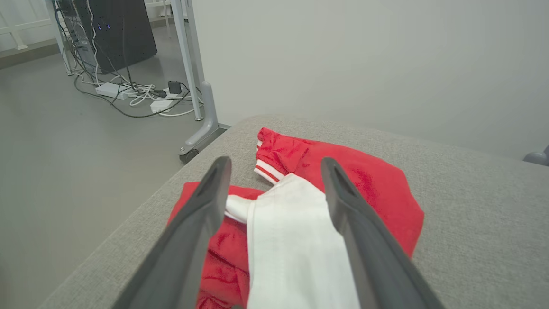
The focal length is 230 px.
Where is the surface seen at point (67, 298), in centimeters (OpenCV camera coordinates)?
(-16.3, 11.4, 18.1)

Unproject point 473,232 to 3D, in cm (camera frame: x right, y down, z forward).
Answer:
(17.9, 7.1, 19.8)

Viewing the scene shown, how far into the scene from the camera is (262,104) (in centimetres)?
81.8

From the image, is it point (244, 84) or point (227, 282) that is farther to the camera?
point (244, 84)

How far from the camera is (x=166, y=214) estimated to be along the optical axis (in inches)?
9.35

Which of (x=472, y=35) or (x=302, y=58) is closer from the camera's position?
(x=472, y=35)

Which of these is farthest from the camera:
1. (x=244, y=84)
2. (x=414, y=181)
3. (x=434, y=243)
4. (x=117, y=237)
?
(x=244, y=84)

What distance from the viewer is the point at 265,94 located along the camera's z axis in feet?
2.577

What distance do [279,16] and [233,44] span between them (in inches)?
7.61

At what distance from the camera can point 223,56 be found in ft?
2.545

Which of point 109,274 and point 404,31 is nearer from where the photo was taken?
point 109,274

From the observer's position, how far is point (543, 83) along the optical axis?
1.394 ft

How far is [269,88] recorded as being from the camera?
2.503 ft

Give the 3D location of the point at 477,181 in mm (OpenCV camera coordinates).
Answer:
(231, 31, 249)

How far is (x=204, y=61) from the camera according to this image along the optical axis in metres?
0.823

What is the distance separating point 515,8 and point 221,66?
76.7 centimetres

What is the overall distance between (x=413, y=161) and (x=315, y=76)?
448 millimetres

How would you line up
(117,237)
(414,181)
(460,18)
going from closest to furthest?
(117,237)
(414,181)
(460,18)

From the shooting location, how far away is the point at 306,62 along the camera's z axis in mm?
647

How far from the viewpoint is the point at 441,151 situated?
0.978ft

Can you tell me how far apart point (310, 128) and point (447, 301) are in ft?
0.818

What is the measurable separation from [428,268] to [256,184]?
17.3 cm

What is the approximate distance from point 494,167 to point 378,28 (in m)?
0.393
